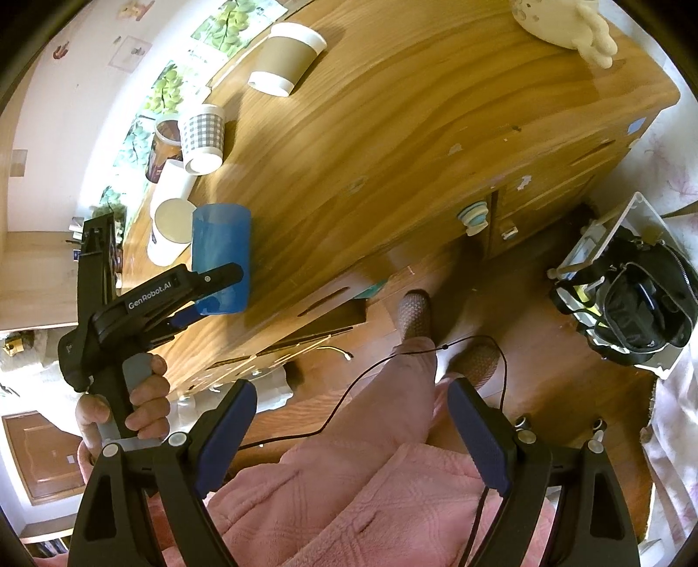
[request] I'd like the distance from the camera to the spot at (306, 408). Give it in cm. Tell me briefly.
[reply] Looking through the camera, the spot at (306, 408) is about 119.5 centimetres away.
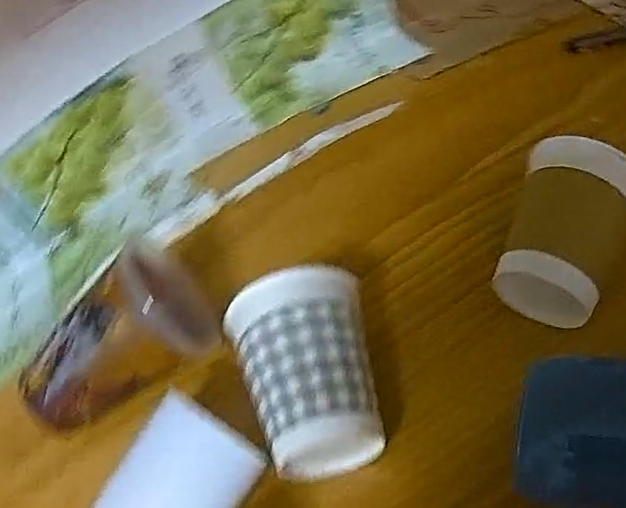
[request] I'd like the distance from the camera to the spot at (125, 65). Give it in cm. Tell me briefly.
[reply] Looking through the camera, the spot at (125, 65) is about 45.6 centimetres away.
